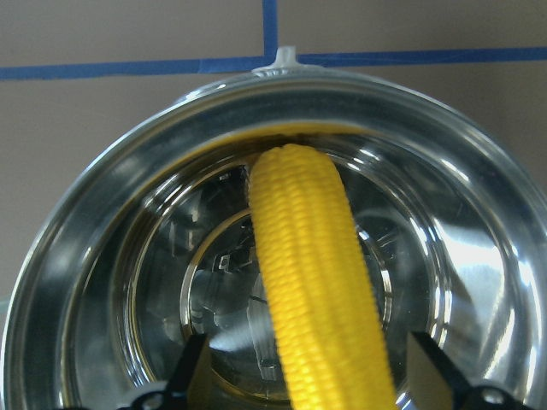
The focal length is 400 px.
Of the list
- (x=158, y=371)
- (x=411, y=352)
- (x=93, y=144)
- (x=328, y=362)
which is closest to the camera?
(x=411, y=352)

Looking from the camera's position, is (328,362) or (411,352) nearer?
(411,352)

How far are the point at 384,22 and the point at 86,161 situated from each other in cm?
23.0

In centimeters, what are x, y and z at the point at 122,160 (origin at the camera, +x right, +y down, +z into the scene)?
(-5.9, -1.7, 15.1)

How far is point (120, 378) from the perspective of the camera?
8.03 inches

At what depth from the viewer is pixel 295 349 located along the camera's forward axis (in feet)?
0.602

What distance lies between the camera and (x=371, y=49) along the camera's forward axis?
28.2 centimetres

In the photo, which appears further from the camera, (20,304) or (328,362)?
(328,362)

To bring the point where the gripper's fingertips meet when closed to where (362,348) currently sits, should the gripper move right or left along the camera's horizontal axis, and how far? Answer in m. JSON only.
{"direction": "right", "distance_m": 0.027}

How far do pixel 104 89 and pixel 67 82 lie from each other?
0.024 meters

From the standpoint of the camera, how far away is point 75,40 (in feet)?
0.866

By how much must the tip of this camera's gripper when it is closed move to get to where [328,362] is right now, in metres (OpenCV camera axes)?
(0.011, 0.012, 0.016)

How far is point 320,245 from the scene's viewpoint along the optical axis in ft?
0.607

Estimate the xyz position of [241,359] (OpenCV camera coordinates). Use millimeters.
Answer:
(-23, 99, 254)

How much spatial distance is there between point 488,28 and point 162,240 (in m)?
0.273

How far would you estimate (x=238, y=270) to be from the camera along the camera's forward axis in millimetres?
249

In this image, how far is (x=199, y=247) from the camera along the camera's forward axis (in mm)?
240

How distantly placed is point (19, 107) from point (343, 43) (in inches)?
8.89

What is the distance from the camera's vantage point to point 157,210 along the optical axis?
20.3 cm

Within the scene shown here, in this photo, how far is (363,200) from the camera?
0.786ft

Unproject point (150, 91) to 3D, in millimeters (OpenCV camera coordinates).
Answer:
(-87, -77, 271)

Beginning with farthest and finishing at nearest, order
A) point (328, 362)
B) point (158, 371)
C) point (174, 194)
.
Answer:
point (158, 371) > point (174, 194) > point (328, 362)

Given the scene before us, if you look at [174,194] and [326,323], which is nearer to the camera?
[326,323]

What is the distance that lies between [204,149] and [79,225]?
2.22 inches

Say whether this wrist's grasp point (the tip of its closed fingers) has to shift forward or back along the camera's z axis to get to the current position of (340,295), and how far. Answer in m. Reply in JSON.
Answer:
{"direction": "forward", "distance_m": 0.022}

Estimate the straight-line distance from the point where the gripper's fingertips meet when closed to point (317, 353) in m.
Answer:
0.021

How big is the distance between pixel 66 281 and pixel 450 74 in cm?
27.8
